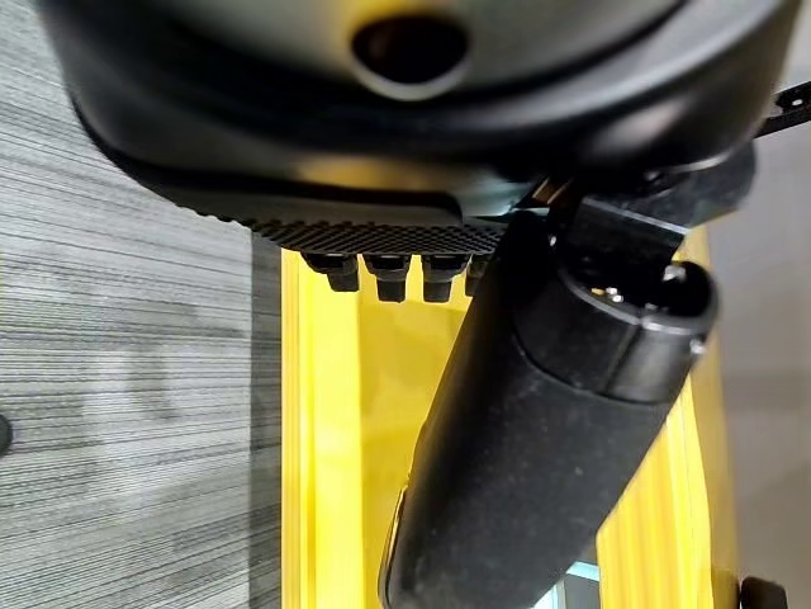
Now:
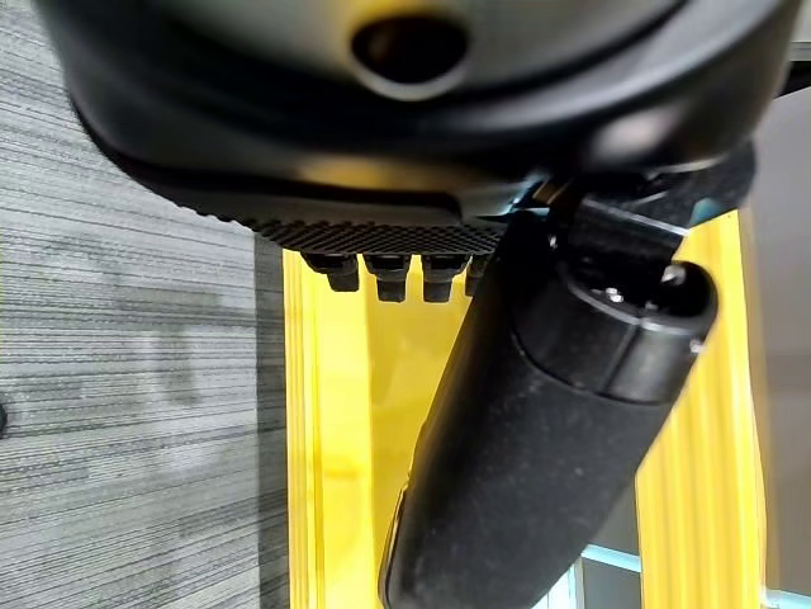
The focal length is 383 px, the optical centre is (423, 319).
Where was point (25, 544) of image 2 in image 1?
[24, 558]
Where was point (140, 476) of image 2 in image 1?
[136, 491]
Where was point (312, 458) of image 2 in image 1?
[306, 472]
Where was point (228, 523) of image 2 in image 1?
[220, 538]
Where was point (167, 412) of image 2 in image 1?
[164, 430]
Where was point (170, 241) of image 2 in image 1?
[172, 267]
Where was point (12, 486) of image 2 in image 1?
[14, 500]
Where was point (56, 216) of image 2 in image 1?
[67, 243]
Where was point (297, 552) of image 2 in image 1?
[288, 565]
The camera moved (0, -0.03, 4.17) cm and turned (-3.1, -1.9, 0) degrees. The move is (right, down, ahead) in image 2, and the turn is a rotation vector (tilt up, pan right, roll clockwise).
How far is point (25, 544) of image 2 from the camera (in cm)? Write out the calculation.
In image 1: (24, 558)
Lens distortion: too large to triangulate
Depth ≈ 41.1 cm
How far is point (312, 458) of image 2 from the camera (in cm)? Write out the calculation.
In image 1: (306, 472)
Lens distortion: small
With the camera's turn undone = (306, 472) rotated by (3.1, 1.9, 0) degrees = (322, 447)
Shift in y = 447 − 458 = -11 px
Pixels from centre = 447 − 319 = 128 px
Depth = (focal length × move down − pixels from centre × move ahead) ÷ shift = (383 × (-0.03) − 128 × 4.17) ÷ (-11) = (-11.49 − 533.76) ÷ (-11) = -545.25 ÷ (-11) = 49.6 cm
